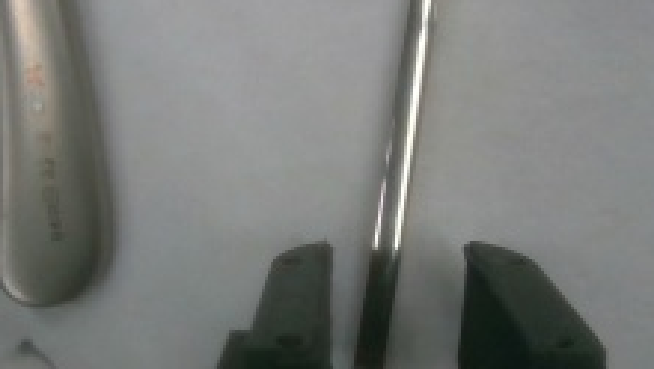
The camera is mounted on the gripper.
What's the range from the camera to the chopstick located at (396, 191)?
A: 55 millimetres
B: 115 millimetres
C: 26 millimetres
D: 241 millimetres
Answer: B: 115 millimetres
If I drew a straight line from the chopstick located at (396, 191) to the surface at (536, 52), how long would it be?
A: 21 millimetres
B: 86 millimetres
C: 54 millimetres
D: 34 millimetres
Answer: D: 34 millimetres
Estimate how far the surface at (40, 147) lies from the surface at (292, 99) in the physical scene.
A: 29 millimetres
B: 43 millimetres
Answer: B: 43 millimetres
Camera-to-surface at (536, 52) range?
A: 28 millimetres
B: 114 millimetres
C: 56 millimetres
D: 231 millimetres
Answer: B: 114 millimetres
